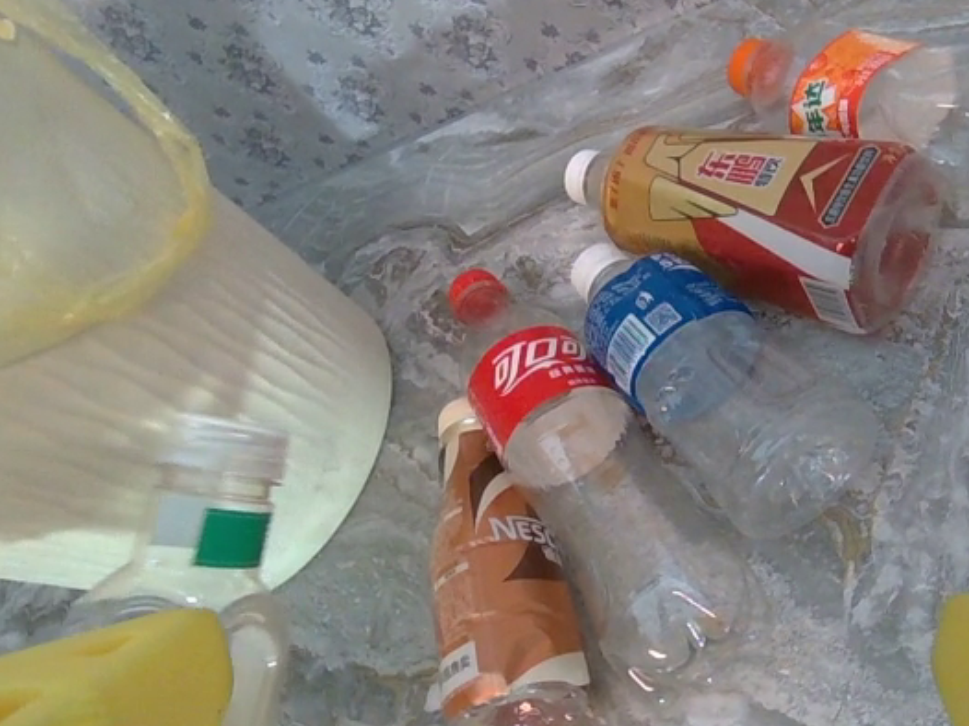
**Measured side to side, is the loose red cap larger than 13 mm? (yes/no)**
yes

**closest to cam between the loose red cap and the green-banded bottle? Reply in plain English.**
It looks like the green-banded bottle is nearer.

